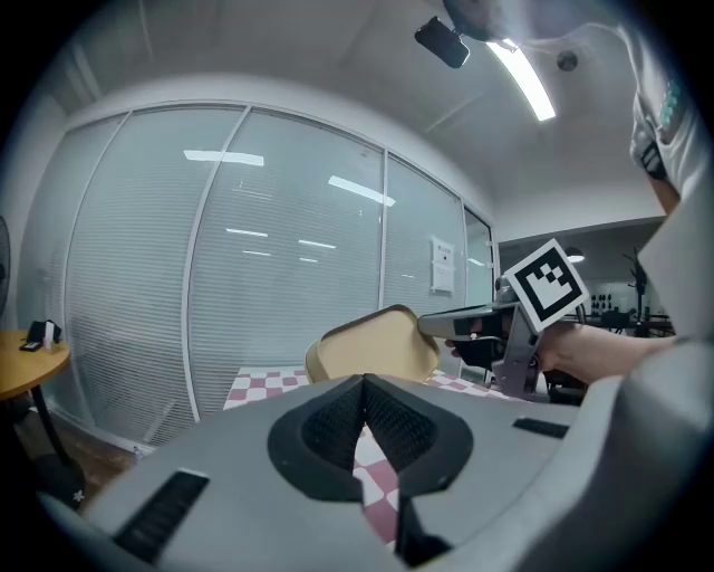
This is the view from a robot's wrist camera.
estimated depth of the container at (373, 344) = 18.8 cm
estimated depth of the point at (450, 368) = 145.9 cm
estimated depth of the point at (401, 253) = 119.9 cm
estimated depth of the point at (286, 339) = 82.8 cm
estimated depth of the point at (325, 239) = 94.5 cm
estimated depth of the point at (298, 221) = 87.6 cm
